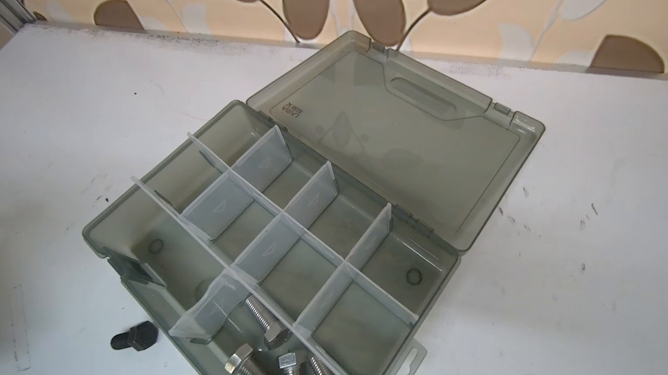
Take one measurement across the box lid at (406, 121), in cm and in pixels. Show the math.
True span ≈ 30.3 cm
Endpoints: (311, 56), (505, 190)
Apparent span = √((505 - 311)² + (190 - 56)²) = 236 px
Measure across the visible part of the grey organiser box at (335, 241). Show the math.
True span ≈ 40.9 cm
Endpoints: (191, 363), (498, 104)
Apparent span = √((498 - 191)² + (363 - 104)²) = 402 px
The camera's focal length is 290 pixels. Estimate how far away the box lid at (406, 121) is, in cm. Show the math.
Depth = focal length × true span / apparent span = 290 × 30.3 / 236 = 37.2 cm
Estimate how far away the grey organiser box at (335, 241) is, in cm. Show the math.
Depth = focal length × true span / apparent span = 290 × 40.9 / 402 = 29.5 cm
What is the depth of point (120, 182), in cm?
35.5
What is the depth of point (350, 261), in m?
0.26
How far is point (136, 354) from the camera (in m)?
0.28
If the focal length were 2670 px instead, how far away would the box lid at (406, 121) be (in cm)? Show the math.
Depth = focal length × true span / apparent span = 2670 × 30.3 / 236 = 342.8 cm
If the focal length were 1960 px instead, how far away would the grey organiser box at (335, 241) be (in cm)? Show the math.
Depth = focal length × true span / apparent span = 1960 × 40.9 / 402 = 199.4 cm
